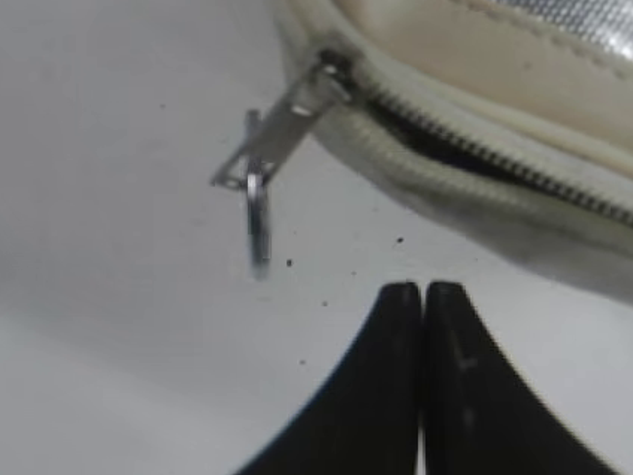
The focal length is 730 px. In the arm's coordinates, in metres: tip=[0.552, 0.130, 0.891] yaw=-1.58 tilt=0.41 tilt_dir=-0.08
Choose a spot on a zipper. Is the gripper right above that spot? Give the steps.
Zipper: at (332, 81)
Where the gripper would land: (404, 258)
Error right in the image ≈ -0.014 m
Error up in the image ≈ 0.044 m
Image right, in the arm's axes = (cos(yaw), sin(yaw)) = (cos(-1.58), sin(-1.58)) = (-0.009, -1.000)
Image up, in the arm's axes = (-sin(yaw), cos(yaw)) = (1.000, -0.009)
Move = error right · image right + error up · image up = -0.014 · (-0.009, -1.000) + 0.044 · (1.000, -0.009) = (0.044, 0.014) m
Goal = tip + move = (0.552, 0.130) + (0.044, 0.014) = (0.596, 0.144) m
Distance to move = √(0.044² + 0.014²) = 0.046 m
Lined up (within 0.02 m)? 0.046 ≥ 0.02, so no
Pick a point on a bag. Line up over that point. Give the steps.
Bag: at (587, 29)
Where the gripper would land: (404, 258)
Error right in the image ≈ 0.025 m
Error up in the image ≈ 0.052 m
Image right, in the arm's axes = (cos(yaw), sin(yaw)) = (cos(-1.58), sin(-1.58)) = (-0.009, -1.000)
Image up, in the arm's axes = (-sin(yaw), cos(yaw)) = (1.000, -0.009)
Move = error right · image right + error up · image up = 0.025 · (-0.009, -1.000) + 0.052 · (1.000, -0.009) = (0.052, -0.025) m
Goal = tip + move = (0.552, 0.130) + (0.052, -0.025) = (0.604, 0.105) m
Distance to move = √(0.052² + (-0.025)²) = 0.058 m
Lined up already (within 0.02 m)? 0.058 ≥ 0.02, so no
